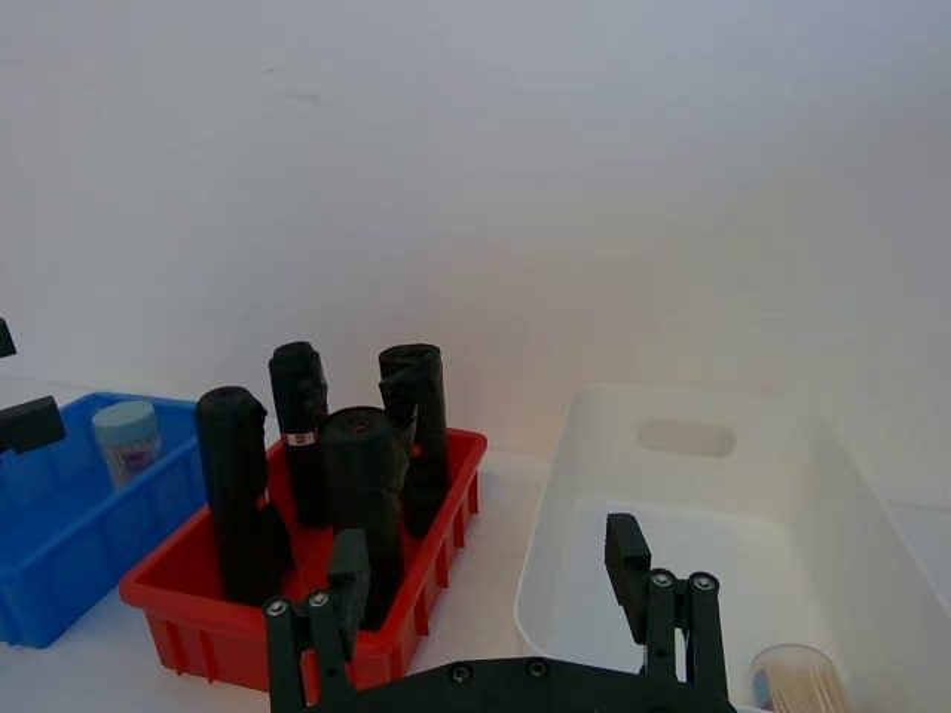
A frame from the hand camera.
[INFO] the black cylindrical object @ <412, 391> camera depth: 43.1 cm
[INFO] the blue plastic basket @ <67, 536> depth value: 39.5 cm
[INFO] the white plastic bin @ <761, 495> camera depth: 49.0 cm
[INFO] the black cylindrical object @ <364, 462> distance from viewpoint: 32.7 cm
